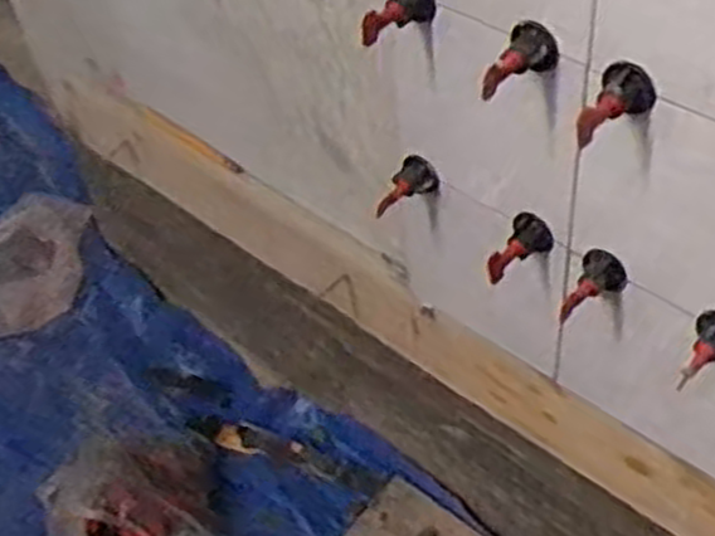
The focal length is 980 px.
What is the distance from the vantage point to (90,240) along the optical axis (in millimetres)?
1365

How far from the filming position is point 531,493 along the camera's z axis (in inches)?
38.18

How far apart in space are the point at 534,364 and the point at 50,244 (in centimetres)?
81.9

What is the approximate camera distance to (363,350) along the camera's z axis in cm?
105.0

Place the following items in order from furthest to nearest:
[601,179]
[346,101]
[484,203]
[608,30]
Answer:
[346,101]
[484,203]
[601,179]
[608,30]

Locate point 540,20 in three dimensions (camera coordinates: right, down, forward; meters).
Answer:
(0.104, -0.140, 0.558)

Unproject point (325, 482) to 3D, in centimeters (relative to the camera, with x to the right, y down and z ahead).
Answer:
(-3.8, 25.4, 116.4)

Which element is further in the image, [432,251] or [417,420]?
[417,420]

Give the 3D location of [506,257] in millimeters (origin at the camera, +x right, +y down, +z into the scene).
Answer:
(101, -7, 667)

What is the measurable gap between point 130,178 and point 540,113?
709 millimetres

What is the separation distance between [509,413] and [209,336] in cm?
59.0

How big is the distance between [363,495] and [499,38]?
692mm

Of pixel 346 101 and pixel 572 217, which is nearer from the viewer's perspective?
pixel 572 217

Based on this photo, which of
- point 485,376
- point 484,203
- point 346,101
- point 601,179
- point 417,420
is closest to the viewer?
point 601,179

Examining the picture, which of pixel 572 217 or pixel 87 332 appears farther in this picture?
pixel 87 332

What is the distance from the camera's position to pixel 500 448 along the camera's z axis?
3.172 feet

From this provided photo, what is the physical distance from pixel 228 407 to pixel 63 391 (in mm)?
231

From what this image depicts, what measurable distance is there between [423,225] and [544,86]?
224 millimetres

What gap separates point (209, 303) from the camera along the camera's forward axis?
4.375 feet

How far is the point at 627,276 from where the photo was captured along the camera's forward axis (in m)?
0.640

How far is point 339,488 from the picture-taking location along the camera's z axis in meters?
1.155

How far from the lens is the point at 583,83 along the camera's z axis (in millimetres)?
561

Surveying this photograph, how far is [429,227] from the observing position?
777mm
